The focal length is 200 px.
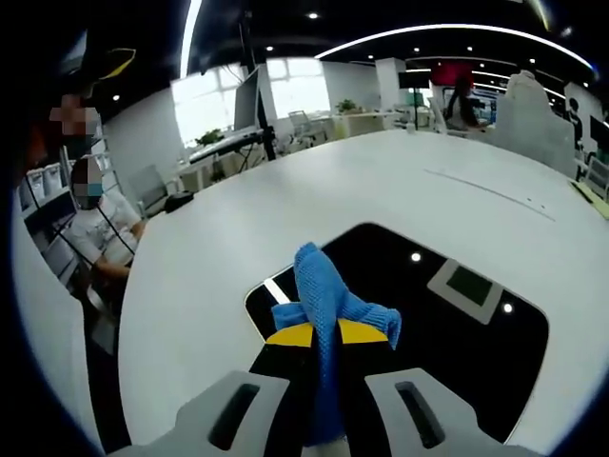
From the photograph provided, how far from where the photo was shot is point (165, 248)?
0.279 m

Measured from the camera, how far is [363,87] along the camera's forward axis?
493.3 centimetres

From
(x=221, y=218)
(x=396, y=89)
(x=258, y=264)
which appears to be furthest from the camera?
(x=396, y=89)

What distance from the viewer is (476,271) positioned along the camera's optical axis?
132 mm

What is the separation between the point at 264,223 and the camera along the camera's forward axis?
277mm

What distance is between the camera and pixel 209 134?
7.071 ft

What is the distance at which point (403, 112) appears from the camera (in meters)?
3.160

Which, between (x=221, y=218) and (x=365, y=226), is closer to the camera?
(x=365, y=226)

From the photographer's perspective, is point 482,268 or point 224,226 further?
point 224,226

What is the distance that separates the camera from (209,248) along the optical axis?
9.73 inches

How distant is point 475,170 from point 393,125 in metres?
4.612

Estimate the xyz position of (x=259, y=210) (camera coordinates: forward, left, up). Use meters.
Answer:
(0.315, 0.093, 0.038)

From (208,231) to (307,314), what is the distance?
9.89 inches

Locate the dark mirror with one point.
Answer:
[446,324]

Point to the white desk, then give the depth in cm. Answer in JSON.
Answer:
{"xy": [200, 287], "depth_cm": 18.7}

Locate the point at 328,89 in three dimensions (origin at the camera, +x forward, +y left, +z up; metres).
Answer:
(4.520, -0.331, 4.037)

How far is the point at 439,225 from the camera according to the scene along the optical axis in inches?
8.01

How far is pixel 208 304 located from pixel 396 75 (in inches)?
255.57

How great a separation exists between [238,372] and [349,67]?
682.1cm
